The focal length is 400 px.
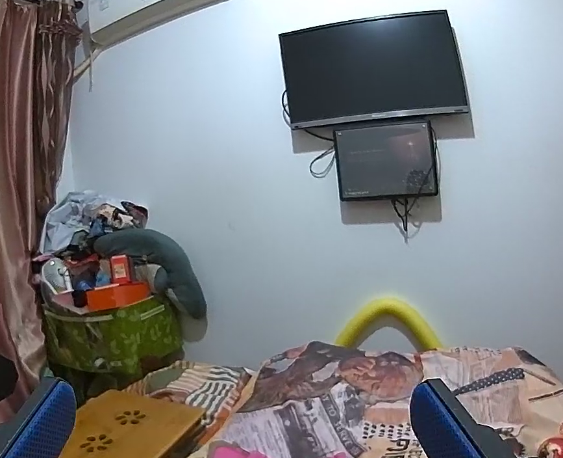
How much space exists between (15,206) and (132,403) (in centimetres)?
136.0

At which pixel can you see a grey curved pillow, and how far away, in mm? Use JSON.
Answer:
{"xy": [175, 270], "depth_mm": 1794}

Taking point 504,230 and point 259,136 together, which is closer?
point 504,230

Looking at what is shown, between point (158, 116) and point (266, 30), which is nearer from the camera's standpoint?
point (266, 30)

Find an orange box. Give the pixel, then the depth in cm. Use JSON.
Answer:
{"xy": [116, 296], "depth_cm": 155.6}

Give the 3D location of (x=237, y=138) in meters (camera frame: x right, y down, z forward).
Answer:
(-0.197, -0.415, 1.804)

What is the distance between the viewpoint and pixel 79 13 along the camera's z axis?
205.6 cm

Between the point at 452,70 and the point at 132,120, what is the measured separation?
1575mm

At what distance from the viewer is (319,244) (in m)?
1.72

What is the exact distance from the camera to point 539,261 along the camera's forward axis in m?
1.42

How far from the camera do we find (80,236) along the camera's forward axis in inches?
74.55

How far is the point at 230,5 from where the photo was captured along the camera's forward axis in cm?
175.2

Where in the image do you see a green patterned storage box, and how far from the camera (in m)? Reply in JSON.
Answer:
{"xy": [113, 338], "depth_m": 1.561}

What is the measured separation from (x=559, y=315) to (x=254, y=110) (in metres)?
1.62

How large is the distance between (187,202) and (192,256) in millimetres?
265

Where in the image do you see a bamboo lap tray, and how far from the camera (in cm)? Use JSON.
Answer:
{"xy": [116, 445], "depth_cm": 74.9}

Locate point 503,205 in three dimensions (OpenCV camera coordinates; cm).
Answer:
(90.6, -11.4, 145.5)

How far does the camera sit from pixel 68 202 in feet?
6.40

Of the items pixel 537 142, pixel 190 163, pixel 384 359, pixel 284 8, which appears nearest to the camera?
pixel 384 359

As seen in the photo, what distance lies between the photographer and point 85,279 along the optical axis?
5.733 feet

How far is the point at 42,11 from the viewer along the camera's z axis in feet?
6.10
